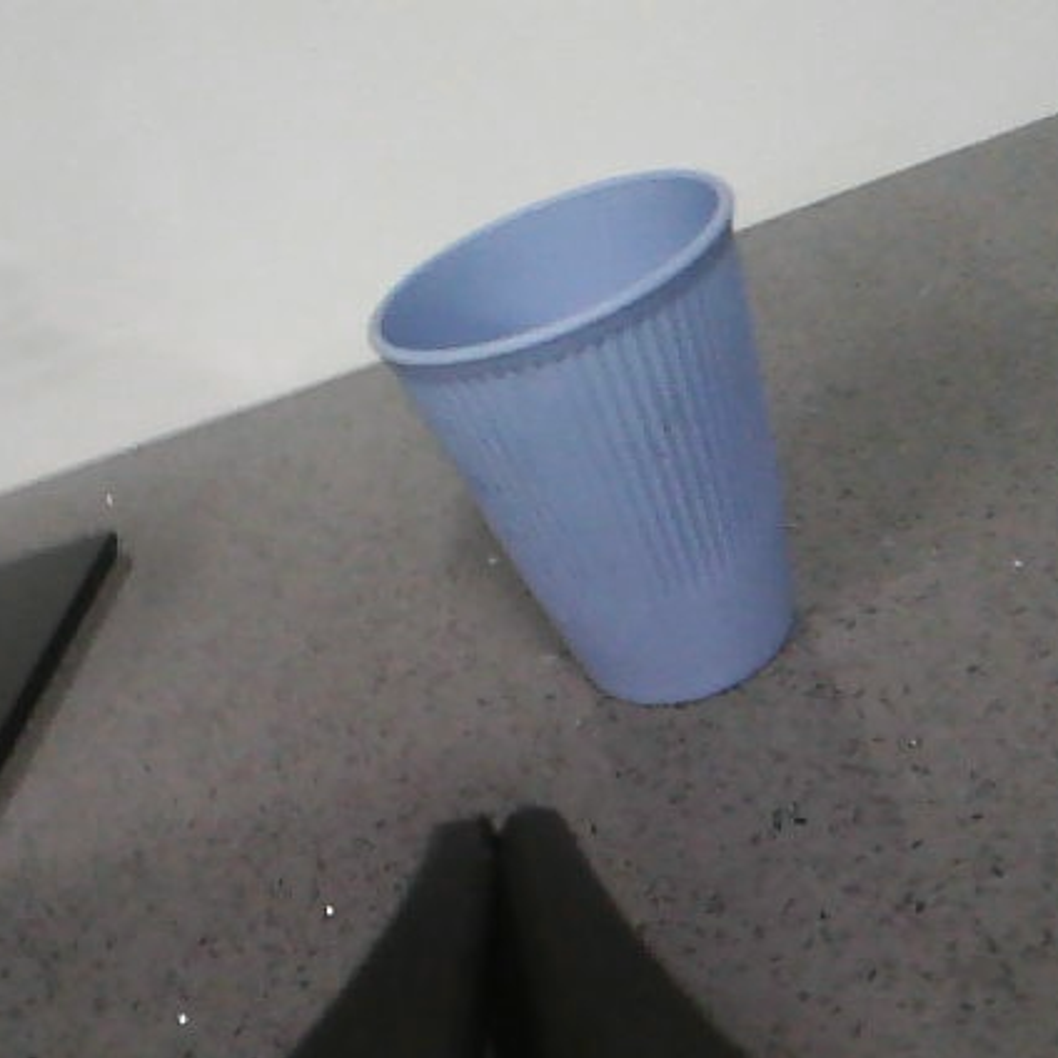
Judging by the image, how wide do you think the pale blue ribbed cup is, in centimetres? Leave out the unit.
6.7
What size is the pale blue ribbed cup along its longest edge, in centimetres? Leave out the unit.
12.2
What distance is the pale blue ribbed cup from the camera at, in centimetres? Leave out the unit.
23.0
